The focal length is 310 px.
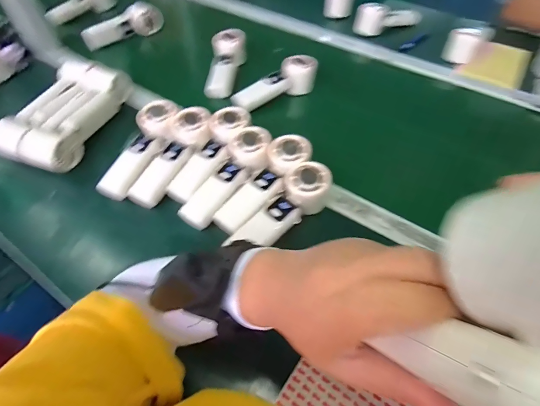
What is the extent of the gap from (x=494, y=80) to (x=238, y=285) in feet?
2.479

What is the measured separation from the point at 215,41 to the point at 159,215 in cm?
40.9

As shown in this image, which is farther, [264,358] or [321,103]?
[321,103]

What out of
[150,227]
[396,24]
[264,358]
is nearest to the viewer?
[264,358]

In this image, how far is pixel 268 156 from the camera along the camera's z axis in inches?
17.56

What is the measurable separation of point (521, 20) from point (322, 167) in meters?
0.812

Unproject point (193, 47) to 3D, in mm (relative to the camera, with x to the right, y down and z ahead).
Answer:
(-264, -536, 1073)

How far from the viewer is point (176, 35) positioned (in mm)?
1016

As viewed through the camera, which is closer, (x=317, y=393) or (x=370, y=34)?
(x=317, y=393)

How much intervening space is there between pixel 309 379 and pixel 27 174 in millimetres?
516

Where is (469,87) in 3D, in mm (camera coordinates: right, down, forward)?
(447, -258, 695)

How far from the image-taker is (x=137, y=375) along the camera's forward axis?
22.0 centimetres

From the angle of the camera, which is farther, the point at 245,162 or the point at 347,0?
the point at 347,0

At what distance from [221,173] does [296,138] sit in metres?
0.118

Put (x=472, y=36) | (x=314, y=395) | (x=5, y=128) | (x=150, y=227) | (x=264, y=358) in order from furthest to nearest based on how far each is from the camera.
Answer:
(x=472, y=36), (x=5, y=128), (x=150, y=227), (x=264, y=358), (x=314, y=395)

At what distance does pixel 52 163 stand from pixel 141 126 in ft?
0.450

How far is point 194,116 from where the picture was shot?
18.80 inches

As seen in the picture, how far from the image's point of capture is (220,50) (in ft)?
2.144

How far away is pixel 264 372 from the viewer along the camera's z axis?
36.9 centimetres

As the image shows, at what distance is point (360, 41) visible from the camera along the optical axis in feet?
2.555

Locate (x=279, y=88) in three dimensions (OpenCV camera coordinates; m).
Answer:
(0.018, -0.215, 0.584)

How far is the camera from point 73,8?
2.567 ft

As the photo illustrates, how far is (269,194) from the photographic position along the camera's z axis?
42.0 cm
